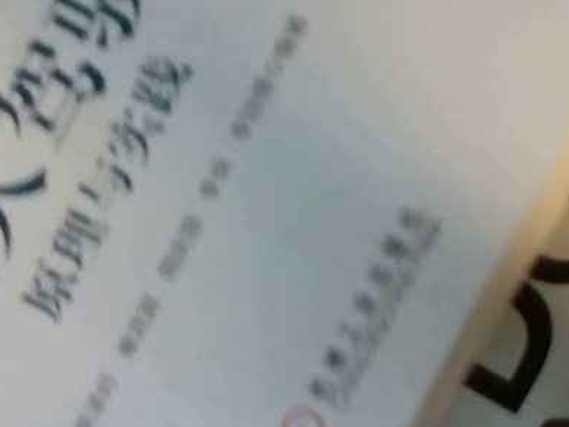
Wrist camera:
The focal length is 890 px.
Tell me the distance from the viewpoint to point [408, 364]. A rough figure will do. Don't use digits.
One hundred thirty-nine millimetres.
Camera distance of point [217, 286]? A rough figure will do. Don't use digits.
One hundred fifty-one millimetres.
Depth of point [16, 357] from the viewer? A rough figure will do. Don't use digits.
One hundred sixty millimetres.
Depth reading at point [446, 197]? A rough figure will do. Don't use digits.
One hundred forty-two millimetres.
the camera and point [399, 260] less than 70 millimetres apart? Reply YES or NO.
NO.
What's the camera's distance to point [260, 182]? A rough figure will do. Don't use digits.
One hundred fifty-two millimetres.
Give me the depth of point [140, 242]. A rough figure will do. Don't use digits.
One hundred fifty-six millimetres.
